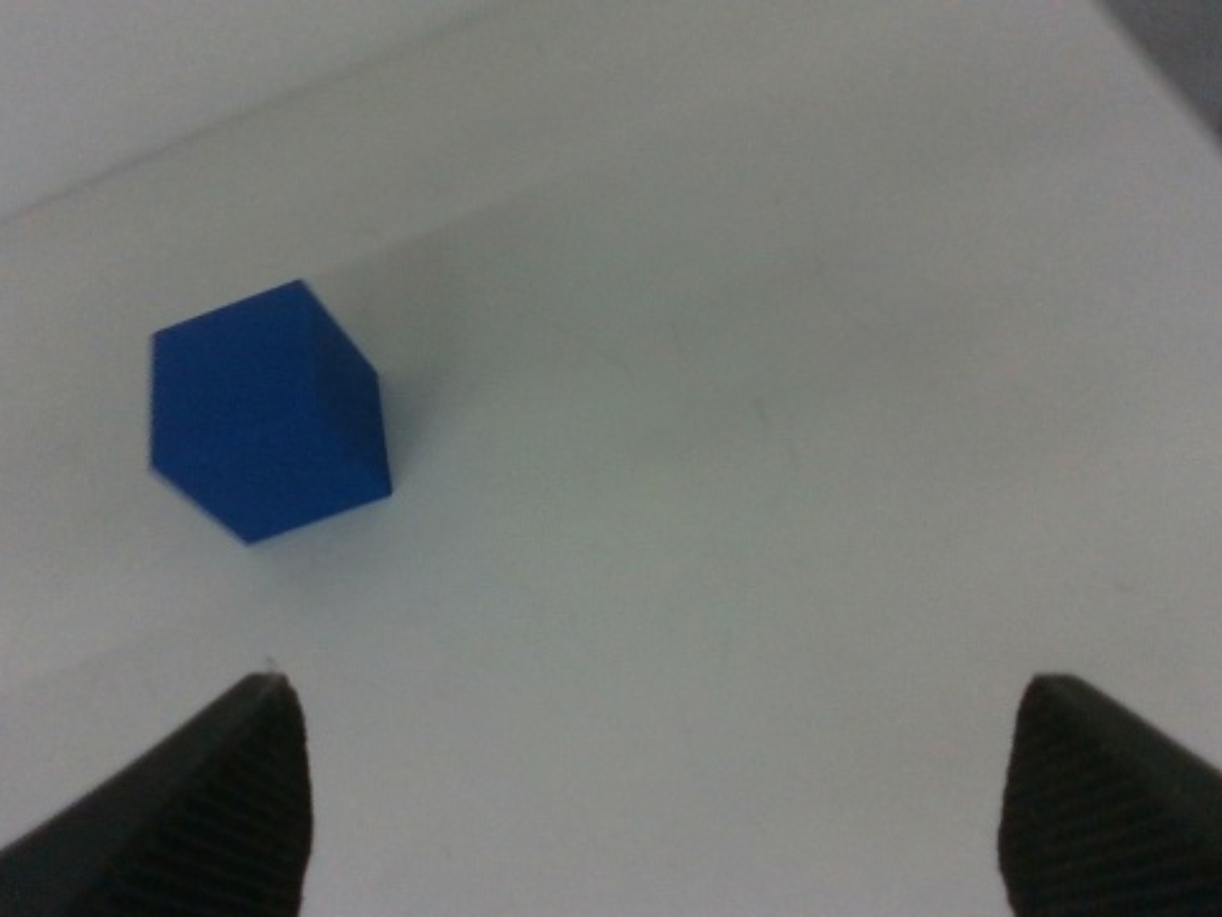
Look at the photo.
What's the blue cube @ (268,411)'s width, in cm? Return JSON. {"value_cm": 7.8}
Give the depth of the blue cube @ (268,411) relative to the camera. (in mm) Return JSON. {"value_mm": 329}
